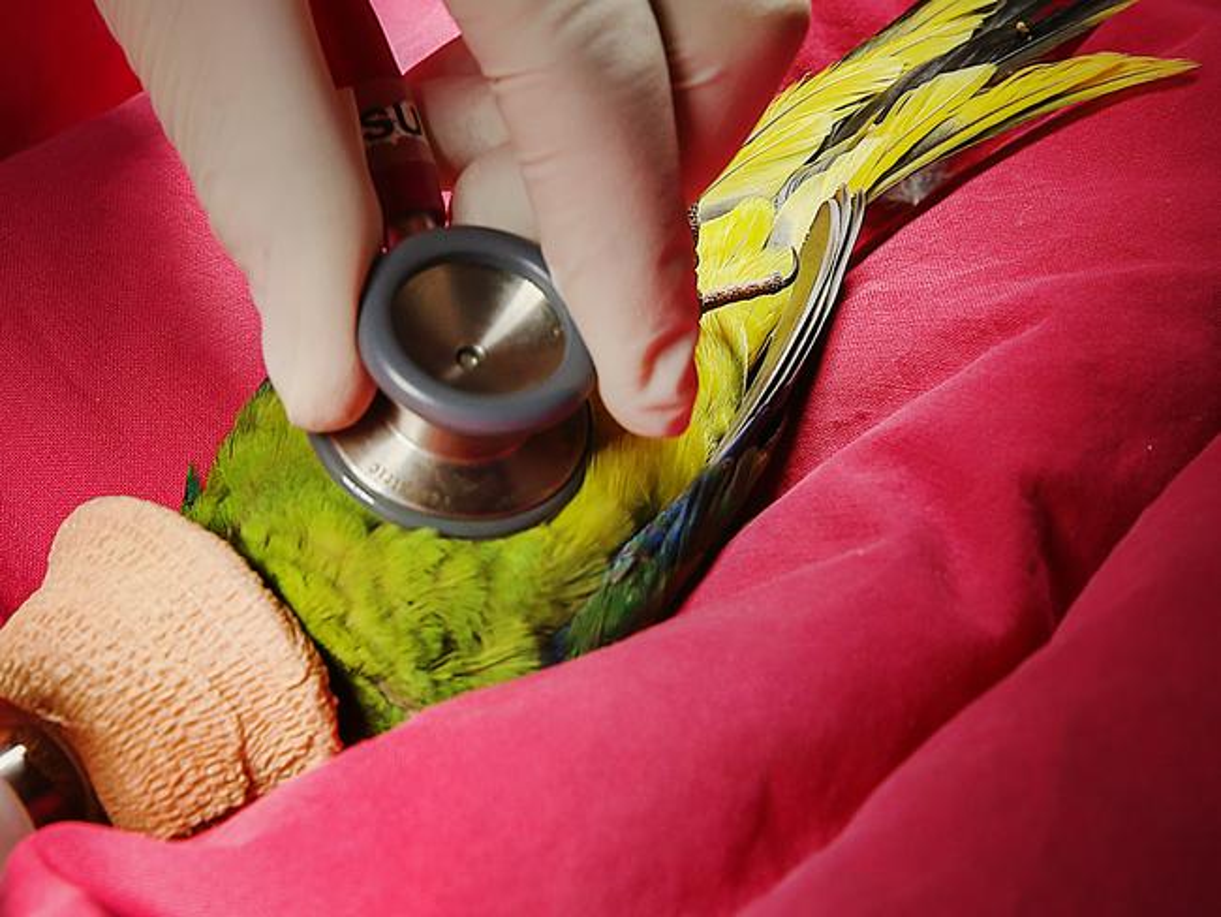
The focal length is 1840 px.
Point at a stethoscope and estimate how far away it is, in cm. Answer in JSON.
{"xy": [457, 357], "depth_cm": 23.2}
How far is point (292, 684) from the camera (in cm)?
23.5
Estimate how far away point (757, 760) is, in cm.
22.3
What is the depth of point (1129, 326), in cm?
27.3
